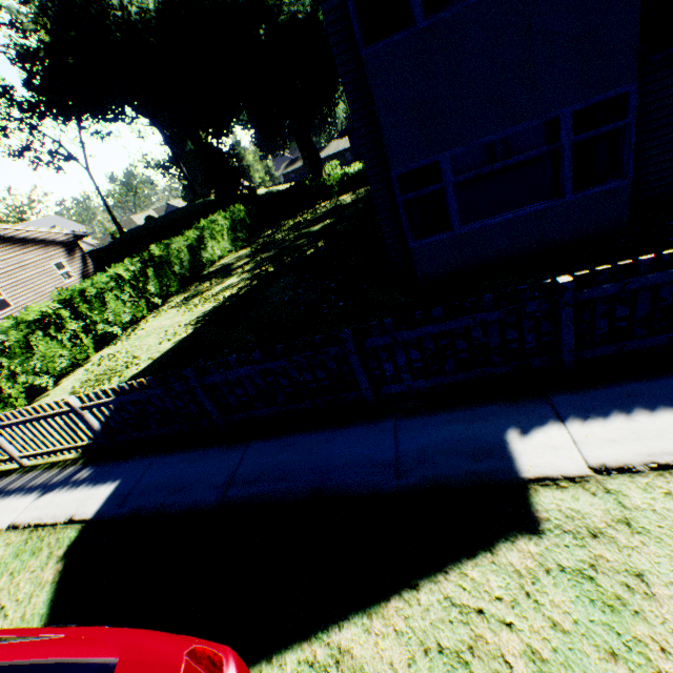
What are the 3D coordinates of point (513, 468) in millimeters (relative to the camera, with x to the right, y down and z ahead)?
(1735, 1292, 3295)

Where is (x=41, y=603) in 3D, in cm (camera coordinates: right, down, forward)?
(-337, 304, 384)

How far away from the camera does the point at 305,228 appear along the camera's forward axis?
68.0 ft

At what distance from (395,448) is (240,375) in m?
2.43

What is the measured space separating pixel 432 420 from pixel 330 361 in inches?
59.9

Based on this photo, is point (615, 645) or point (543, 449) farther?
point (543, 449)

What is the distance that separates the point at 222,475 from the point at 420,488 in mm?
2705

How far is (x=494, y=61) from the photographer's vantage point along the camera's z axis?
5.62 m

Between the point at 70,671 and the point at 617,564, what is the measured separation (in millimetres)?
3534

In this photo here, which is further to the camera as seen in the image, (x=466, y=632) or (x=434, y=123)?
(x=434, y=123)

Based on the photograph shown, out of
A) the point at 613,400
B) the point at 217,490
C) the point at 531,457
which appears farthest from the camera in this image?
the point at 217,490

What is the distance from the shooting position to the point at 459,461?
3.57 metres

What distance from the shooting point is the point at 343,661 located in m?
2.48

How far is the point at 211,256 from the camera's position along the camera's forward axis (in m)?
21.5

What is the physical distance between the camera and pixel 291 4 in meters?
30.9

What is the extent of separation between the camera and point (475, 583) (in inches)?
103

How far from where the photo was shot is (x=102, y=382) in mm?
9648

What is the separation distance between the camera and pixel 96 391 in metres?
5.60

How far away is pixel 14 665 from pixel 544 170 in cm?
1695

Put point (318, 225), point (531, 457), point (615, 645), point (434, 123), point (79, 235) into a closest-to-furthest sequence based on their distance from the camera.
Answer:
point (615, 645) < point (531, 457) < point (434, 123) < point (318, 225) < point (79, 235)

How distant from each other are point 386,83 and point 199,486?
23.7 feet

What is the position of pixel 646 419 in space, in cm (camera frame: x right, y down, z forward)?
(300, 80, 326)

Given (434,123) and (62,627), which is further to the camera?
(434,123)
